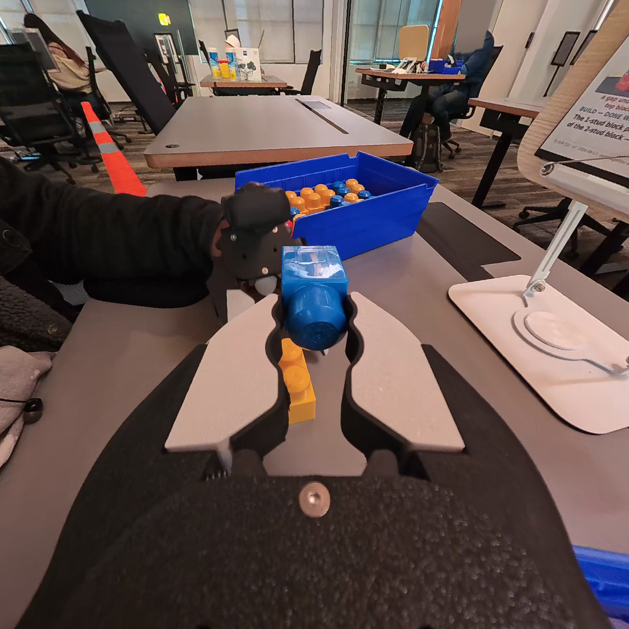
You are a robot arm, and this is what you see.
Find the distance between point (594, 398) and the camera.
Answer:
27.0 centimeters.
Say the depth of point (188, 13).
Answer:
451.8 centimeters.
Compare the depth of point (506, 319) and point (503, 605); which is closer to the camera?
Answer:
Point (503, 605).
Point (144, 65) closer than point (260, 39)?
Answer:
Yes.
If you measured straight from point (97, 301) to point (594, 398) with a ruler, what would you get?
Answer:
60.5 centimeters.
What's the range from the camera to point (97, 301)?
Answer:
36.8 centimeters.
